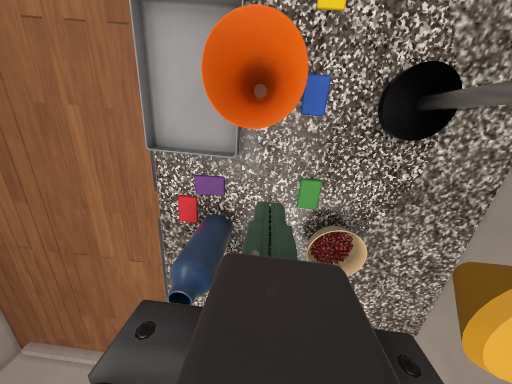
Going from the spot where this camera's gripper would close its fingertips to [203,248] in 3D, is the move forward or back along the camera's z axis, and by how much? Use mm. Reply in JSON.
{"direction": "forward", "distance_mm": 130}

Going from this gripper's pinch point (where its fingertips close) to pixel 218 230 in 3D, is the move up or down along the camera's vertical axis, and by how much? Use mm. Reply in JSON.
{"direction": "down", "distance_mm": 55}

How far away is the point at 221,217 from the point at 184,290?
0.558 feet

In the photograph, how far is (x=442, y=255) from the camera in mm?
398

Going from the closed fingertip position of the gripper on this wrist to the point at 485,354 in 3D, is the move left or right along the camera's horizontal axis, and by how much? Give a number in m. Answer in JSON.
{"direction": "right", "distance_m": 0.166}

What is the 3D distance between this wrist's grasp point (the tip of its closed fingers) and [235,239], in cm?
27.5

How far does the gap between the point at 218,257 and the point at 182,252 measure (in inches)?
2.21

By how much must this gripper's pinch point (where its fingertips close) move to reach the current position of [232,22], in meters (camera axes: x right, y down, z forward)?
(-0.035, -0.184, 0.022)

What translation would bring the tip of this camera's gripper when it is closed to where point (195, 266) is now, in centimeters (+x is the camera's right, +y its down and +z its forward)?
(-9.6, 8.7, 9.9)

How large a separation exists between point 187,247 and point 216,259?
0.162 feet

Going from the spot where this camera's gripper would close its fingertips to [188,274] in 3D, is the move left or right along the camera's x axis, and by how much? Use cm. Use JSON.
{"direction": "left", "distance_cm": 10.3}

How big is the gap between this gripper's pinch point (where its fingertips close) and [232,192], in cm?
22.5

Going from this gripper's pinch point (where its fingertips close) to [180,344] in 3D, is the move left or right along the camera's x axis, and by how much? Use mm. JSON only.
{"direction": "left", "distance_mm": 30}

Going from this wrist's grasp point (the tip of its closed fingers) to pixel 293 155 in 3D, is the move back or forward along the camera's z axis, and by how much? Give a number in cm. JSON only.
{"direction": "forward", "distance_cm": 18.3}

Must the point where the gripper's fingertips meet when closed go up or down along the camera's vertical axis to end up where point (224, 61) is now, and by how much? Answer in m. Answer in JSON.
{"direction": "up", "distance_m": 0.166}

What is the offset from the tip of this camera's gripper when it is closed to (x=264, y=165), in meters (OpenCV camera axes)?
(0.004, -0.066, 0.193)

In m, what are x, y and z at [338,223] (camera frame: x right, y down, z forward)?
(0.168, 0.064, 0.390)

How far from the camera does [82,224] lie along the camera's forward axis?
160.1 cm

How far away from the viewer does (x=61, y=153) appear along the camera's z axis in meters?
1.396

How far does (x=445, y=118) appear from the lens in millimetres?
298
